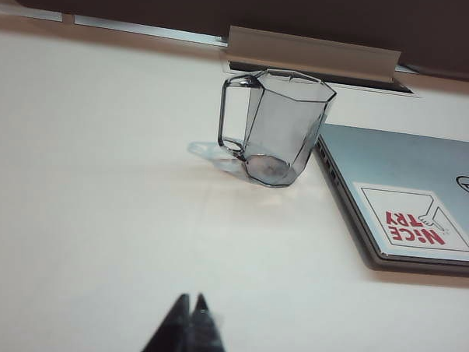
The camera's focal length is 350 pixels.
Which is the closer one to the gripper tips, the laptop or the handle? The handle
